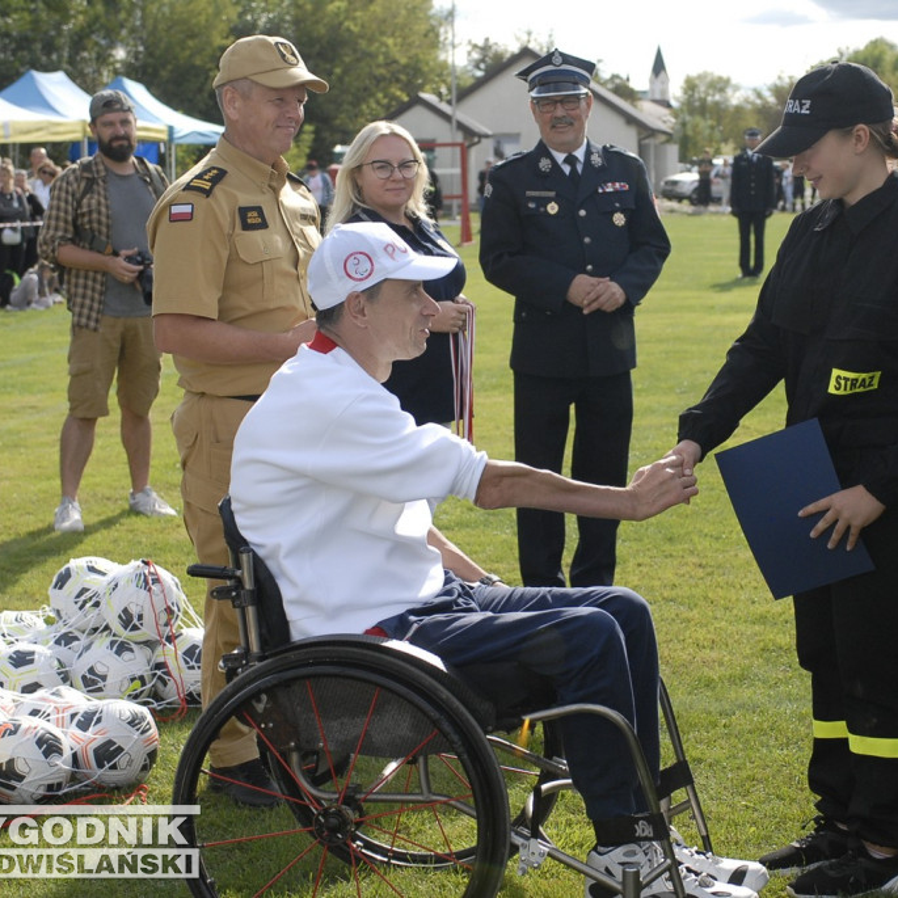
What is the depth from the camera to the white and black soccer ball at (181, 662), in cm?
497.3
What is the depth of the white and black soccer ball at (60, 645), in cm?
499.6
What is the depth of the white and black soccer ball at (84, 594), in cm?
510.5
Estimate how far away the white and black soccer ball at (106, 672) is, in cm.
487.9
